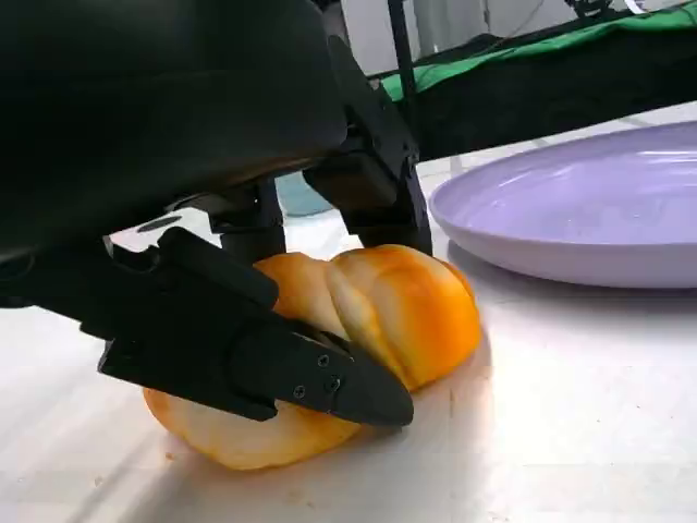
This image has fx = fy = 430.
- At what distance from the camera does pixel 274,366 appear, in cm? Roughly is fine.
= 10
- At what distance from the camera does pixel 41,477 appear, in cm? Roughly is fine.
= 14
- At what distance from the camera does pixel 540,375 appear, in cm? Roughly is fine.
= 13
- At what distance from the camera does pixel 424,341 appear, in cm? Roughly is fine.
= 13
